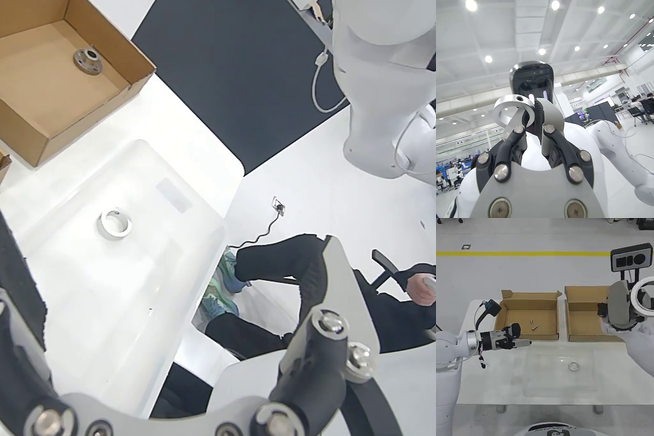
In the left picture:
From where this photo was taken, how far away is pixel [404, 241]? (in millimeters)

4284 mm

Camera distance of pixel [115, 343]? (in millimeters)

370 mm

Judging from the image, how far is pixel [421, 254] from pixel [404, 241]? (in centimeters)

53.4 cm

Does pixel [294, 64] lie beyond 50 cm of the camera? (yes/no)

yes

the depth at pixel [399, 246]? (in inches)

160.1 in

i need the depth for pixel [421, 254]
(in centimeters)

458.0 cm

